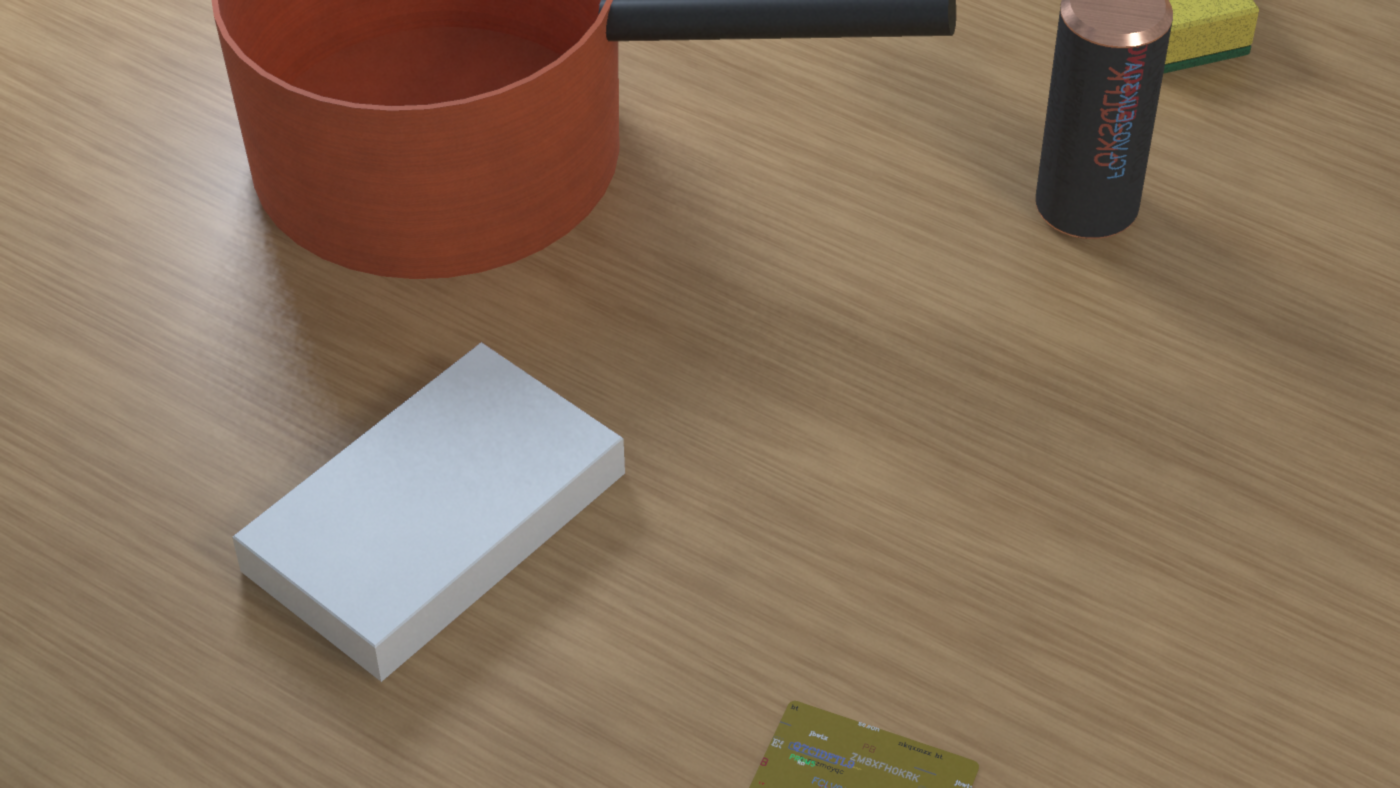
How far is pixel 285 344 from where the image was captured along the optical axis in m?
1.189

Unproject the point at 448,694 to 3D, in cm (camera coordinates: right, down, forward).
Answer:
(-10.9, 13.0, 105.0)

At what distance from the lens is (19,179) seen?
1268 millimetres

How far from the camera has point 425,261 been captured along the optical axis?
1208 millimetres

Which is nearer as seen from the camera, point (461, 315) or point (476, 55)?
point (461, 315)

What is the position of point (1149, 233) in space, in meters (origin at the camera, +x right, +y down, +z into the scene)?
(0.229, -0.082, 1.235)

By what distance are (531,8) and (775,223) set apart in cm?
19.2

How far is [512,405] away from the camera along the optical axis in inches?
44.32

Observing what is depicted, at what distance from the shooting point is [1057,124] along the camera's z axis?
118.8 centimetres

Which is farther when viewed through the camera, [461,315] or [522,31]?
[522,31]

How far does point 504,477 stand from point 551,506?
25 mm

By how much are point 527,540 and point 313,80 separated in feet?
1.144

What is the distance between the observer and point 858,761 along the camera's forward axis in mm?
1025

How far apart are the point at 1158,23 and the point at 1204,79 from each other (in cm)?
18.5

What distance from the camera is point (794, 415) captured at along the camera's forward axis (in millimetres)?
1156

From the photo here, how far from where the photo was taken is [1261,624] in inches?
42.20

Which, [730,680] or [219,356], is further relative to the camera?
[219,356]
